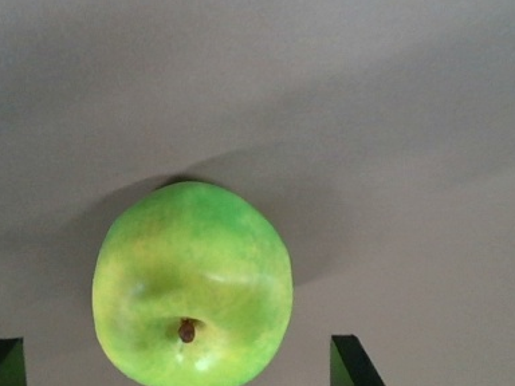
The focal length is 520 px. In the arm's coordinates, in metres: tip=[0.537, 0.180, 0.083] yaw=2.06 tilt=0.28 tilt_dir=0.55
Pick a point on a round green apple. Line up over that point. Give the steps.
Round green apple: at (192, 279)
Going straight down, the gripper lands at: (179, 308)
Error right in the image ≈ 0.004 m
Error up in the image ≈ 0.010 m
Image right, in the arm's axes = (cos(yaw), sin(yaw)) = (cos(2.06), sin(2.06)) = (-0.470, 0.883)
Image up, in the arm's axes = (-sin(yaw), cos(yaw)) = (-0.883, -0.470)
Move = error right × image right + error up × image up = 0.004 × (-0.470, 0.883) + 0.010 × (-0.883, -0.470) = (-0.011, -0.001) m
New position = tip + move = (0.537, 0.180) + (-0.011, -0.001) = (0.526, 0.179) m
Distance to move = √((-0.011)² + (-0.001)²) = 0.011 m
Lined up before moving (within 0.02 m)? 0.011 < 0.02, so yes
